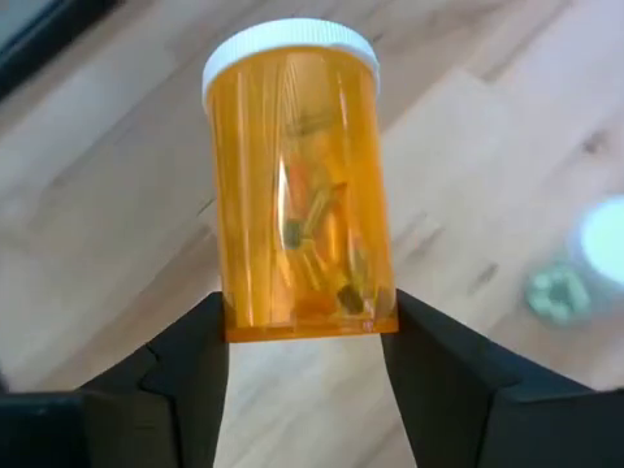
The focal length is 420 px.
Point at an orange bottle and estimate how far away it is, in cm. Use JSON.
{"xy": [291, 78], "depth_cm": 9.2}
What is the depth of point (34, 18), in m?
0.32
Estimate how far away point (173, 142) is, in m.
0.25
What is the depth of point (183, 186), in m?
0.23
